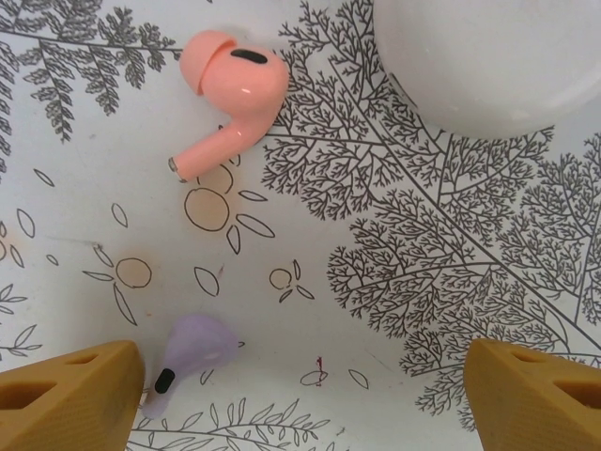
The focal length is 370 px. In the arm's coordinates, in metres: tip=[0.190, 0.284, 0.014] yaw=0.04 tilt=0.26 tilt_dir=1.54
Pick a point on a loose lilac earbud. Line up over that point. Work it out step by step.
Loose lilac earbud: pixel (186, 357)
Spot straight below the gripper: (303, 352)
Error right in the picture: about -0.031 m
Error up in the picture: about 0.000 m
Picture right, in the arm's axes = (cos(yaw), sin(yaw)) = (cos(0.04), sin(0.04)) = (0.999, 0.040)
Picture up, in the arm's axes = (-sin(yaw), cos(yaw)) = (-0.040, 0.999)
Move = error right * picture right + error up * picture up = -0.031 * (0.999, 0.040) + 0.000 * (-0.040, 0.999) = (-0.031, -0.001) m
Goal = tip + move = (0.190, 0.284) + (-0.031, -0.001) = (0.159, 0.283) m
Distance to move = sqrt((-0.031)^2 + (-0.001)^2) = 0.031 m
Lined up before moving (within 0.02 m)? 0.031 >= 0.02, so no
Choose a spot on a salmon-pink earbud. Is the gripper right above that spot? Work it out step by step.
Salmon-pink earbud: pixel (235, 89)
Spot straight below the gripper: (303, 352)
Error right in the picture: about -0.013 m
Error up in the picture: about 0.064 m
Picture right, in the arm's axes = (cos(yaw), sin(yaw)) = (cos(0.04), sin(0.04)) = (0.999, 0.040)
Picture up, in the arm's axes = (-sin(yaw), cos(yaw)) = (-0.040, 0.999)
Move = error right * picture right + error up * picture up = -0.013 * (0.999, 0.040) + 0.064 * (-0.040, 0.999) = (-0.016, 0.063) m
Goal = tip + move = (0.190, 0.284) + (-0.016, 0.063) = (0.174, 0.347) m
Distance to move = sqrt((-0.016)^2 + 0.063^2) = 0.065 m
Lined up (within 0.02 m)? 0.065 >= 0.02, so no
